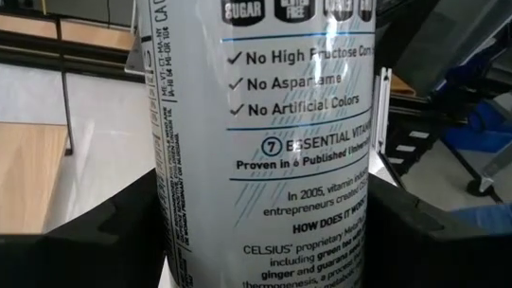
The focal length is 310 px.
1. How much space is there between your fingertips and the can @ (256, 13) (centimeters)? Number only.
6.7
